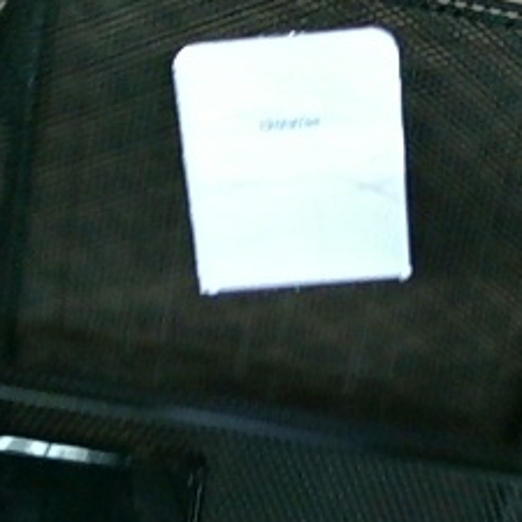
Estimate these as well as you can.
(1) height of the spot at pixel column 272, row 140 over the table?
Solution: approximately 87 millimeters
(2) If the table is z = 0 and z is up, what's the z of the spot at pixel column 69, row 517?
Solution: approximately 126 millimeters
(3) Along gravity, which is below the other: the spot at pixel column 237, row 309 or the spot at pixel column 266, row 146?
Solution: the spot at pixel column 237, row 309
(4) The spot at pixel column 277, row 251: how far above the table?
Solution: approximately 88 millimeters
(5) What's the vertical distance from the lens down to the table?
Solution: approximately 387 millimeters
